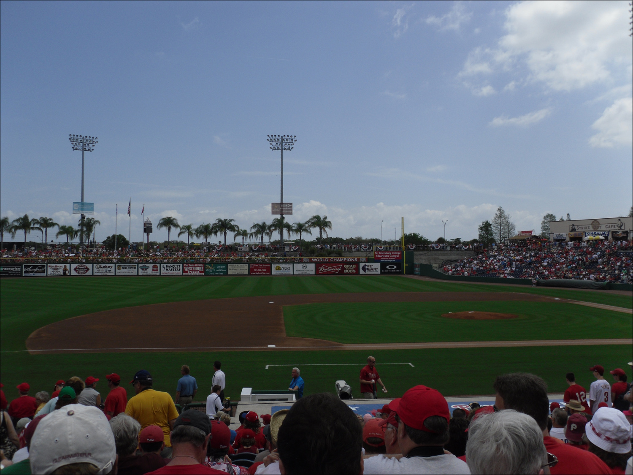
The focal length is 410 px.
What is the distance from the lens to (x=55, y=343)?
19094 mm

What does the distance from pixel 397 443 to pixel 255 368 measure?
13.1 metres

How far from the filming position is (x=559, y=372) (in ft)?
47.2

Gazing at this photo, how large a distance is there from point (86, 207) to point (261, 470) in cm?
8694

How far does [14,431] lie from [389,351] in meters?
14.1

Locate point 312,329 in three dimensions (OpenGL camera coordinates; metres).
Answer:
(-0.22, -5.09, -22.94)

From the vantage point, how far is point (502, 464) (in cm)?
229

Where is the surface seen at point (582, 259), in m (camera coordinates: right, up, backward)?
(34.43, -2.83, -53.31)

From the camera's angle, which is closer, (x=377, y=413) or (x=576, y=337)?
(x=377, y=413)

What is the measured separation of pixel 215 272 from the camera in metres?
58.7

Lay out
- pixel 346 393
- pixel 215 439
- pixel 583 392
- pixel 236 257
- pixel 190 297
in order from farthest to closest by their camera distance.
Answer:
1. pixel 236 257
2. pixel 190 297
3. pixel 346 393
4. pixel 583 392
5. pixel 215 439

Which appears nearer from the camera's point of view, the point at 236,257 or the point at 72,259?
the point at 72,259

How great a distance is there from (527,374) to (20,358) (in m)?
19.3

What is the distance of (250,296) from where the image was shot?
3731 centimetres

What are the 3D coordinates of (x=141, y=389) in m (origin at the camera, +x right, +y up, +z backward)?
(-2.87, -2.50, -6.77)

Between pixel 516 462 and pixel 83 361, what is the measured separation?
17417 mm

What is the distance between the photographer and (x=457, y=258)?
7681 centimetres

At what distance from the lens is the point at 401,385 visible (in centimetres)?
1339

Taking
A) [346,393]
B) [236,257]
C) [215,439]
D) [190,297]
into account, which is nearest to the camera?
[215,439]

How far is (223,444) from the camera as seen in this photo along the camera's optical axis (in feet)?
15.1

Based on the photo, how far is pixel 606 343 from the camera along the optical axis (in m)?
19.0

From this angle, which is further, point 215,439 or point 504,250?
point 504,250

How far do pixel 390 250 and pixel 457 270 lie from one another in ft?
44.5
